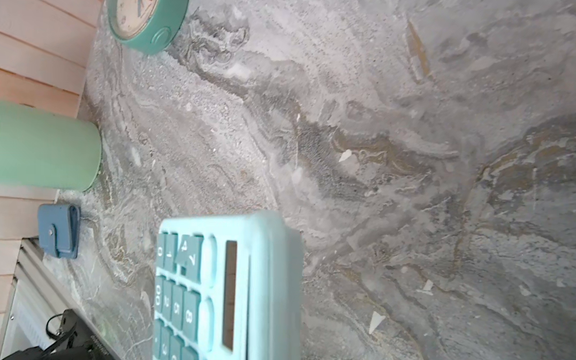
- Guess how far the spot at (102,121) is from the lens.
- roughly 0.545 m
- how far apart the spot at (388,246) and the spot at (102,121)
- roughly 0.465 m
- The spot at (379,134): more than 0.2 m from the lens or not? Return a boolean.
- true
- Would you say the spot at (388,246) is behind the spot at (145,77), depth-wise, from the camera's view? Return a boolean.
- false
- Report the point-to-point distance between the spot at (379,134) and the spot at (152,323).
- roughly 0.348 m
